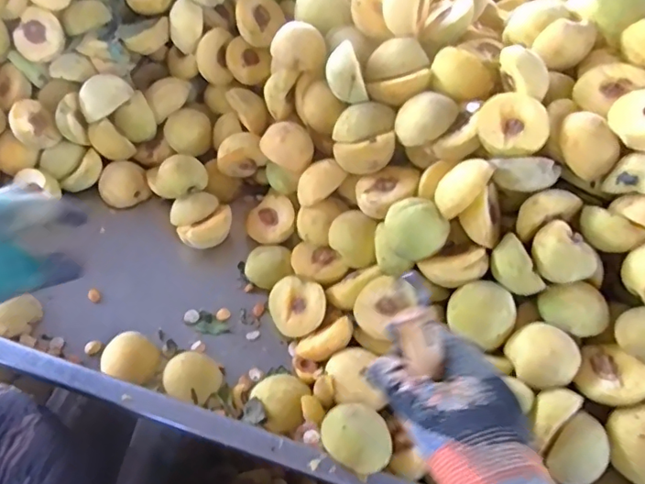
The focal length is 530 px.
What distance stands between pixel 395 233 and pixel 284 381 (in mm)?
177

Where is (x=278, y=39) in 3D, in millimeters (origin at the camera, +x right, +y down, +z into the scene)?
(-50, -217, 584)

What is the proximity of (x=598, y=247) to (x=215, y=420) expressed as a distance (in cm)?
37.4

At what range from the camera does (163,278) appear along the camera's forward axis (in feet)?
1.900

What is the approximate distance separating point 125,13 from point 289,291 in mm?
406

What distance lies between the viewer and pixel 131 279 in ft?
1.873

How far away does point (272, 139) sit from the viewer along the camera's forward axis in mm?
589

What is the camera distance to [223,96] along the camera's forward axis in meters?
0.655

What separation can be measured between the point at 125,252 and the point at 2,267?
0.252 metres

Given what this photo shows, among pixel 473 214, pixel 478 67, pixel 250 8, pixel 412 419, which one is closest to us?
pixel 412 419

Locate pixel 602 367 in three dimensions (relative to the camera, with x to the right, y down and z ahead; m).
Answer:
(0.241, 0.111, 0.487)

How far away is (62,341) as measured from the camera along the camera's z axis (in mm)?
516

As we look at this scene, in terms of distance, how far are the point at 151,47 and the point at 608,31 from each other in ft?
1.590

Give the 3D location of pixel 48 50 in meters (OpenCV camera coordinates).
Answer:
(-0.325, -0.224, 0.607)

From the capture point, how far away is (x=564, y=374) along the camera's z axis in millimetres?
473

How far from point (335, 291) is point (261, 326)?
87mm

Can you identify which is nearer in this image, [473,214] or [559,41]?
[473,214]

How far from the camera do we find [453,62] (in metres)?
0.552

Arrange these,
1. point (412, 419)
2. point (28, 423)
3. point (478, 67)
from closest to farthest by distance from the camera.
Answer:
point (412, 419), point (28, 423), point (478, 67)

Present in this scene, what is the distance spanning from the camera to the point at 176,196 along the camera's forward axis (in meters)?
0.591

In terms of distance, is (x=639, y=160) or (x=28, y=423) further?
(x=639, y=160)

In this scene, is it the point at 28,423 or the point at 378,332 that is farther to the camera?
the point at 378,332

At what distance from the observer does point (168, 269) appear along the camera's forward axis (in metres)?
0.589
